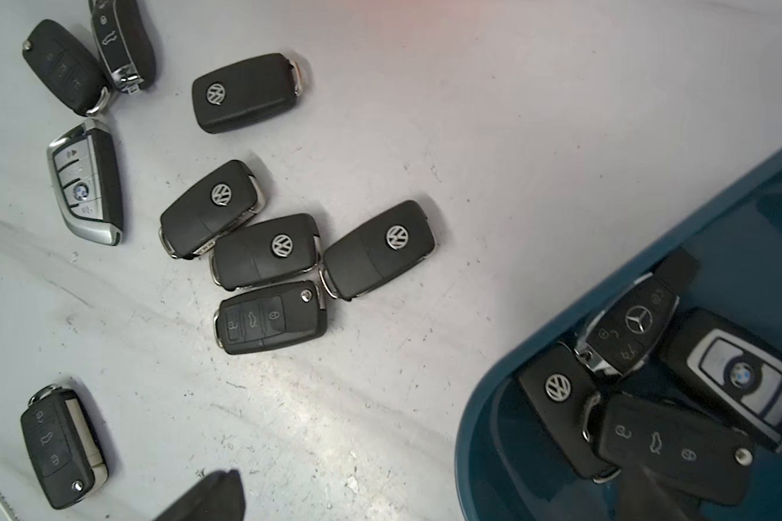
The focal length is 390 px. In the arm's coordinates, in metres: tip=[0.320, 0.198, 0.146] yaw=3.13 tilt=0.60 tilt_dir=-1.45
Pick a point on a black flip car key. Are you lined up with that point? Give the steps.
Black flip car key: pixel (61, 63)
Going straight down, the gripper lands at: (447, 393)
Gap right in the image ≈ -0.251 m
Gap up in the image ≈ 0.193 m
Image right, in the arm's axes = (cos(yaw), sin(yaw)) = (cos(3.13), sin(3.13)) = (-1.000, 0.012)
Image up, in the arm's axes = (-sin(yaw), cos(yaw)) = (-0.012, -1.000)
Move = gap right * image right + gap up * image up = -0.251 * (-1.000, 0.012) + 0.193 * (-0.012, -1.000) = (0.249, -0.196) m
Goal = tip + move = (0.320, 0.198) + (0.249, -0.196) = (0.569, 0.002) m
Distance to move = sqrt(0.249^2 + (-0.196)^2) = 0.317 m
Lined up (within 0.02 m)? 0.317 >= 0.02, so no
